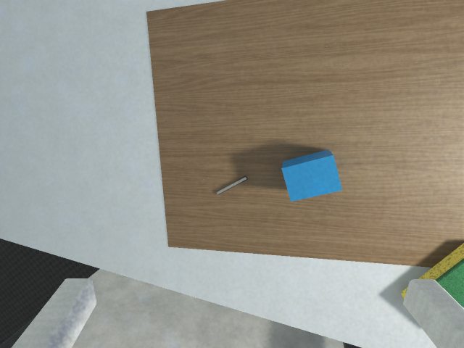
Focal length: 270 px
Prompt: The block at (311, 175) sideways from the fingers: how far? Round it.
Response: Right: 9 centimetres

Prompt: aim check on the driver bit at (232, 185), tolerance 5 centimetres
Response: Nope

Prompt: vertical gripper-frame offset to the spot at pixel (383, 41)? Round it.
Response: Up: 11 centimetres

Prompt: What's the sideways correction so the jaws line up with the spot at pixel (386, 200)? Round it.
Response: Right: 19 centimetres

Prompt: What is the lateral distance, with direction, from the gripper tips to the spot at pixel (383, 41)? Round it.
Response: Right: 17 centimetres

Prompt: Relative to the TCP, is the spot at pixel (390, 217) off to the right?
Response: Yep

Prompt: How far does the hand need to go straight ahead to be even with the driver bit at (232, 185)? Round it.
Response: 28 centimetres

